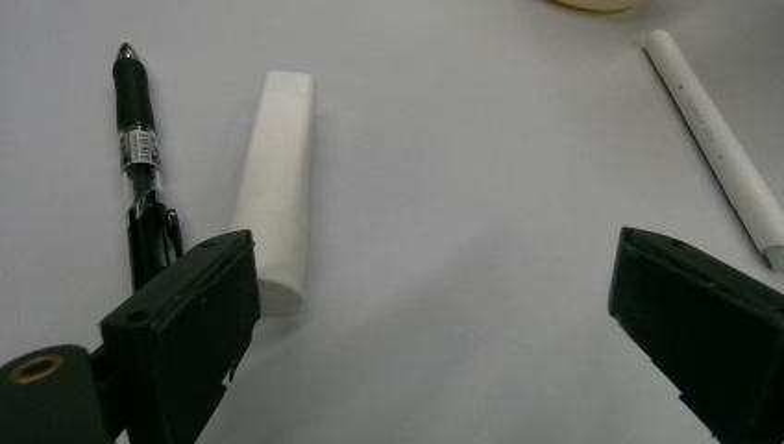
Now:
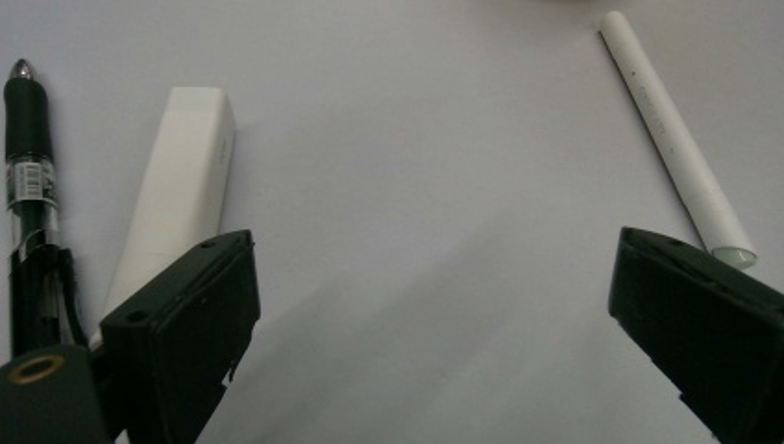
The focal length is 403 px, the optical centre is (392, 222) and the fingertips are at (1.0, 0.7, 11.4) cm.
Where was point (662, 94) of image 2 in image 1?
[710, 106]
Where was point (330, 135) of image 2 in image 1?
[400, 127]
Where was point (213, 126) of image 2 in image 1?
[304, 109]
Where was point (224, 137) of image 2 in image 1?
[312, 120]
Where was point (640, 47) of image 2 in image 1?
[686, 63]
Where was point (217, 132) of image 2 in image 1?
[307, 114]
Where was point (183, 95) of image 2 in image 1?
[278, 78]
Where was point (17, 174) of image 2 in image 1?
[131, 140]
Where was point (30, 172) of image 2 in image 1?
[141, 139]
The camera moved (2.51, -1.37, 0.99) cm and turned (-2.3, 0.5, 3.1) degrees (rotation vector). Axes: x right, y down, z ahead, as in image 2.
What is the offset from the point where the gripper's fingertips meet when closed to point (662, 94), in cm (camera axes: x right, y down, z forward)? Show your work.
Same point in image 1: (710, 106)
Lens distortion: small
Corrected for the turn = (710, 106) rotated by (2.3, -0.5, -3.1) degrees = (701, 72)
Parallax in x = 701 - 662 = 39 px
Pixels from centre = 701 - 392 = 309 px
Depth = (focal length * move right - pixels from centre * move ahead) / parallax = (403 * 2.51 - 309 * 0.99) / 39 = (1011.53 - 305.91) / 39 = 705.62 / 39 = 18.1 cm
Right of the camera ≈ 12.3 cm
Down from the camera ≈ -5.8 cm
From the fingertips = (right, down, depth) - fingertips = (12.3, -5.8, 18.1) - (1.0, 0.7, 11.4) = (11.3, -6.5, 6.7) cm
Would the fingertips close on that exact spot? no
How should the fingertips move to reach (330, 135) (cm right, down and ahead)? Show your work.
Same point in image 1: (400, 127)
Lens distortion: small
Corrected for the turn = (400, 127) rotated by (2.3, -0.5, -3.1) degrees = (391, 110)
Parallax in x = 391 - 330 = 61 px
Pixels from centre = 391 - 392 = -1 px
Depth = (focal length * move right - pixels from centre * move ahead) / parallax = (403 * 2.51 - (-1) * 0.99) / 61 = (1011.53 - (-0.99)) / 61 = 1012.52 / 61 = 16.6 cm
Right of the camera = (x - centre x) * depth / focal length = (330 - 392) * 16.6 / 403 = -2.6 cm
Down from the camera = (y - centre y) * depth / focal length = (135 - 222) * 16.6 / 403 = -3.6 cm
From the fingertips = (right, down, depth) - fingertips = (-2.6, -3.6, 16.6) - (1.0, 0.7, 11.4) = (-3.6, -4.3, 5.2) cm
Would the fingertips close on that exact spot? no
